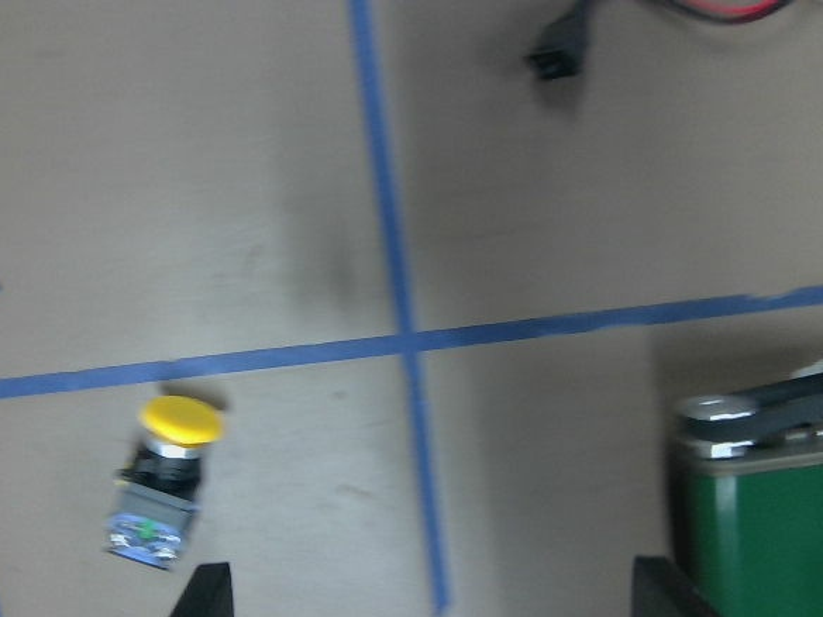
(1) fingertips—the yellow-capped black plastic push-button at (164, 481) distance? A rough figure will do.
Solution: 21 cm.
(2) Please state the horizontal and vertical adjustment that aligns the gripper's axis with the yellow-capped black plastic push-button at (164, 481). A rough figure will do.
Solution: Left: 12 cm, down: 3 cm.
